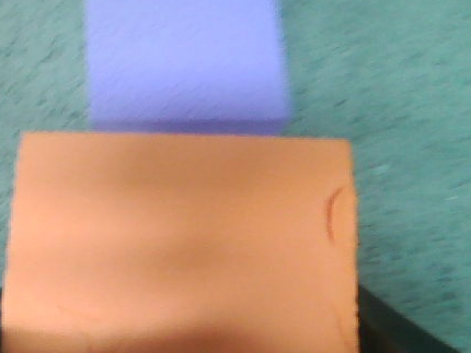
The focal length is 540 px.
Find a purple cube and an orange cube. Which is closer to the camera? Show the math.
Purple cube: pixel (183, 39), depth ~ 16.8 cm
Orange cube: pixel (177, 301), depth ~ 8.8 cm
Compare the depths: 8.8 < 16.8
Answer: orange cube
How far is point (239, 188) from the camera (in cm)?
9.2
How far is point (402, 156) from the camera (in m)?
0.226
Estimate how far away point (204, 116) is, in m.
0.161
